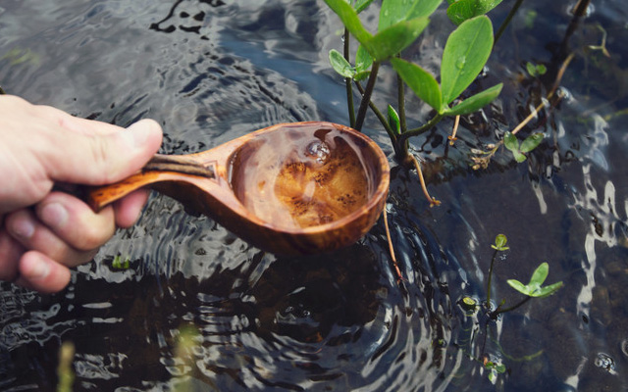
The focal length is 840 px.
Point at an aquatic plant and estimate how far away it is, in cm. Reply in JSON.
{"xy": [500, 309], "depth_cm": 49.8}
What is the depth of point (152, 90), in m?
0.599
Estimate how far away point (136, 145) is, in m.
0.459
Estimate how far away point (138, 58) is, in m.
0.618
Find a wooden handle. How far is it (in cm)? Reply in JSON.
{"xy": [148, 178], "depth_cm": 45.8}
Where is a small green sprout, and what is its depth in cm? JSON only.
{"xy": [536, 283], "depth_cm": 47.7}
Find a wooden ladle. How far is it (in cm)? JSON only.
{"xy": [275, 186], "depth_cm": 50.9}
